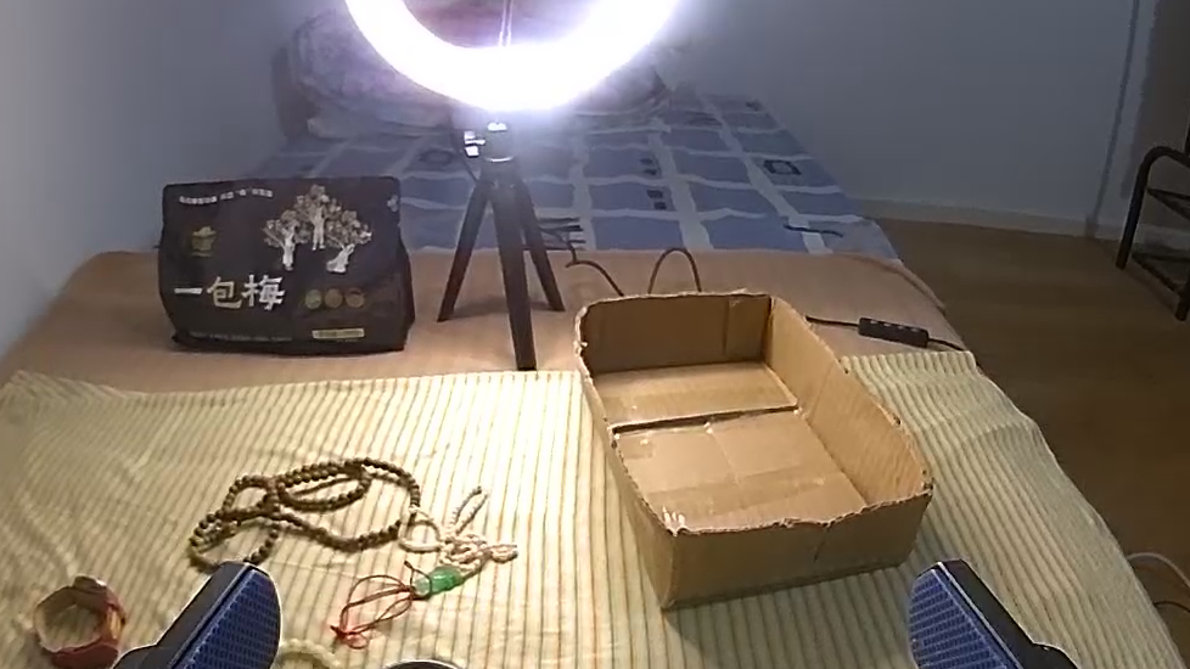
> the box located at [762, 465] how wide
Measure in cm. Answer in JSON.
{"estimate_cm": 18.3}
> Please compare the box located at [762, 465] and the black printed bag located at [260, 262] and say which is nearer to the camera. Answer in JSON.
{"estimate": "box"}
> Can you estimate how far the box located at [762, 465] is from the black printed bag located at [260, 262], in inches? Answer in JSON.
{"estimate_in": 17.5}
